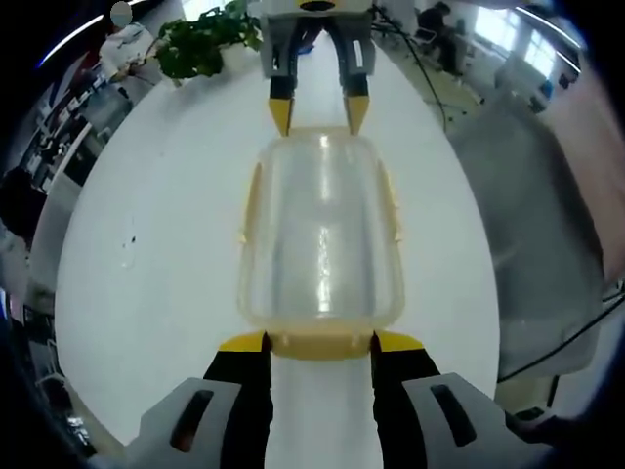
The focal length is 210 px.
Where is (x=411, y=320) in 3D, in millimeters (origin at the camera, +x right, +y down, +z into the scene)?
(105, 98, 204)

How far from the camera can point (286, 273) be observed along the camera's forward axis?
0.197 m

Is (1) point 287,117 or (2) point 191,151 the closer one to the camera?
(1) point 287,117

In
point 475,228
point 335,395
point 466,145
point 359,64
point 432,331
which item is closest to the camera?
point 359,64

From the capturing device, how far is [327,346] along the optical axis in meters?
0.108

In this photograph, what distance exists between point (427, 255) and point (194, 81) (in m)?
0.907

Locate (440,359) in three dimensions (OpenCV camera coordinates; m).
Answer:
(0.144, 0.147, 0.181)

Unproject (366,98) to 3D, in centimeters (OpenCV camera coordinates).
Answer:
(4.5, -12.8, 16.2)

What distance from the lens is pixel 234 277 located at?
23.4 cm

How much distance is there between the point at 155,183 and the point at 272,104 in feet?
1.048

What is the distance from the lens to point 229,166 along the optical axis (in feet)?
1.002

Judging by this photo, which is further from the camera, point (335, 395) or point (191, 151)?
point (191, 151)

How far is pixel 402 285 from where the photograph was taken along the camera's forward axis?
221 mm

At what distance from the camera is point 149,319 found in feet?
0.694

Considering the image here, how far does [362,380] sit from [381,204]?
197 millimetres

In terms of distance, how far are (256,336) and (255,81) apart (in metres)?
0.598

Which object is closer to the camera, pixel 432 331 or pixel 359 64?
pixel 359 64

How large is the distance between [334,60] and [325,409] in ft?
2.619

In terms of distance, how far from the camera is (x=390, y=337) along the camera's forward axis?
93 millimetres

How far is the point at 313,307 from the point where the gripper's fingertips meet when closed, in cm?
5.9

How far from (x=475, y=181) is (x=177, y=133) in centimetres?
64.4

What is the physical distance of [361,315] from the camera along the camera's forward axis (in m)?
0.180

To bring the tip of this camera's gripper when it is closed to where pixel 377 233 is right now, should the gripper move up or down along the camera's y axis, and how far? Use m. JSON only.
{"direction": "up", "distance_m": 0.052}

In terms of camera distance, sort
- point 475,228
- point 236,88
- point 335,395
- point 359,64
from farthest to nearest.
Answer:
point 236,88 → point 475,228 → point 335,395 → point 359,64

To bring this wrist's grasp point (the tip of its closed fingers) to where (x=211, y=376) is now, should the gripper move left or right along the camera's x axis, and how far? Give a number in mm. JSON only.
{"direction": "left", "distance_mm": 39}

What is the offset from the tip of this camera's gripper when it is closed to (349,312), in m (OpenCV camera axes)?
(0.030, 0.021, 0.056)

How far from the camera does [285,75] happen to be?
5.75 inches
